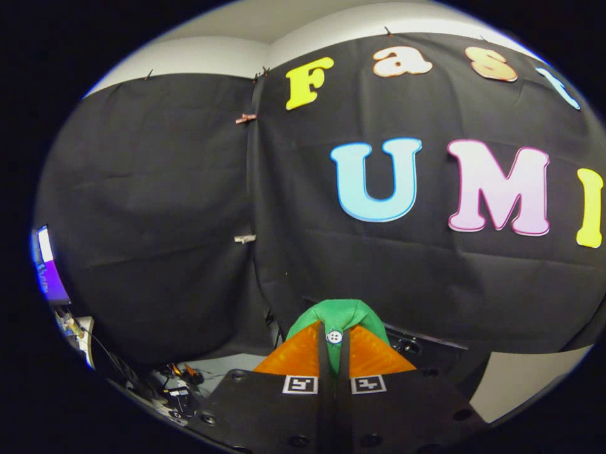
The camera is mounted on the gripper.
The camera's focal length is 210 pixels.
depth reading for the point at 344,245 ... 78.0 cm
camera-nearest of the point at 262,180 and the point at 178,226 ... the point at 178,226
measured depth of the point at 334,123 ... 71.7 cm
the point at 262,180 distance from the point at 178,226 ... 49.7 cm
